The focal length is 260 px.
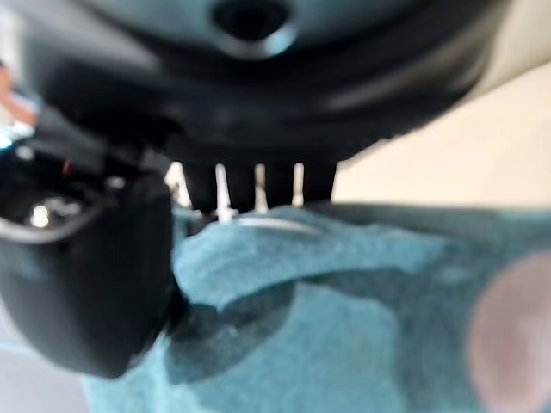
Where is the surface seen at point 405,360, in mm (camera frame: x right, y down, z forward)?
(32, 36, 64)

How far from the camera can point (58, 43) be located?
4.2cm

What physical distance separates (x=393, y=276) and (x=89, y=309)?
7.8 cm

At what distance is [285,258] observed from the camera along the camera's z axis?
0.262 ft

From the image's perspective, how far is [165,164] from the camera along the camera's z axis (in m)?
0.08

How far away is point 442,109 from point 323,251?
4.9 cm

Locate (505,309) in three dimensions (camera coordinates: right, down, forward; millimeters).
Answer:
(61, 25, 68)

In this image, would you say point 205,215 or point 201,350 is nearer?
point 201,350

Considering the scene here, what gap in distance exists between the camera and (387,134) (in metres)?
0.07

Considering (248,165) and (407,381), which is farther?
(248,165)

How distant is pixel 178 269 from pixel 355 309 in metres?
0.06

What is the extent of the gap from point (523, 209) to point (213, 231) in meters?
0.11

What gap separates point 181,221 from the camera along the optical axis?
0.342 feet

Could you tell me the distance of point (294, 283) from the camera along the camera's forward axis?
78 mm

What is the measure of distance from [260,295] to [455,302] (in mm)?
54

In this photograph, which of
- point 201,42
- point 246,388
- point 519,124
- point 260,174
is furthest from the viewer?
point 519,124

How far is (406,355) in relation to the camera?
65 millimetres

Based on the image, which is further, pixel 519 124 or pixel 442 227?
pixel 519 124

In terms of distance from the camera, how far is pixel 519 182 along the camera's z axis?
35.1 centimetres

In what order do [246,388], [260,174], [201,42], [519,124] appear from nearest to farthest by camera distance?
[201,42] → [246,388] → [260,174] → [519,124]

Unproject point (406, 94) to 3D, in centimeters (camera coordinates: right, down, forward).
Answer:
(2.8, -2.6, 5.6)

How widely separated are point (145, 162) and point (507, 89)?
573mm

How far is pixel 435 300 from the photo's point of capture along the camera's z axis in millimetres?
72
